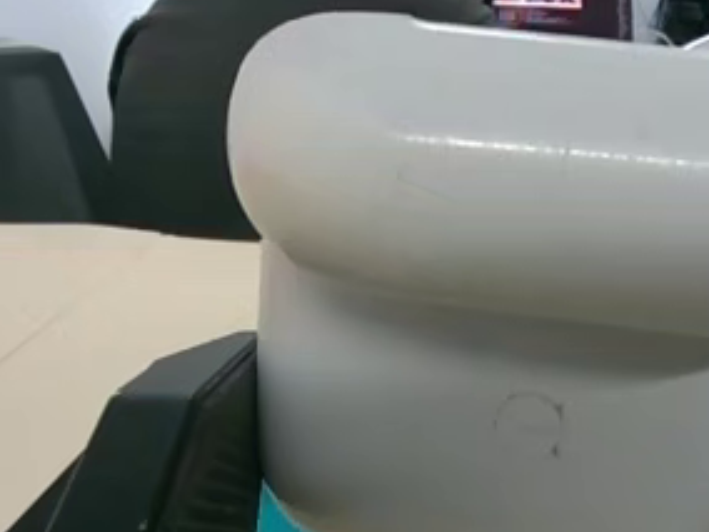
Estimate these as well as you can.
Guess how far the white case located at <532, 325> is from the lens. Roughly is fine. 8 centimeters.
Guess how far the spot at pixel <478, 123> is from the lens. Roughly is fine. 8 centimeters.
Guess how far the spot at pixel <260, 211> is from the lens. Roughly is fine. 8 centimeters.
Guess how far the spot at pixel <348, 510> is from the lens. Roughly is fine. 9 centimeters.
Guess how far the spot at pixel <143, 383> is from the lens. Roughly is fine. 9 centimeters.
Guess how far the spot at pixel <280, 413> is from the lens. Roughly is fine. 9 centimeters.
